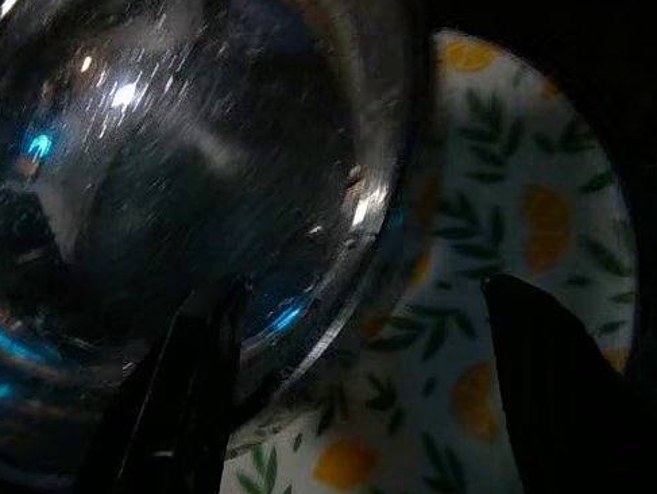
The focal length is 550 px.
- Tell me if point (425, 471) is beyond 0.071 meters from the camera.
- yes
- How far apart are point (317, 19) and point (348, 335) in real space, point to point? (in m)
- 0.088 meters
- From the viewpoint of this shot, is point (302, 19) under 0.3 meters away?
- yes
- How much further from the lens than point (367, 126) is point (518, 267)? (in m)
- 0.035 meters
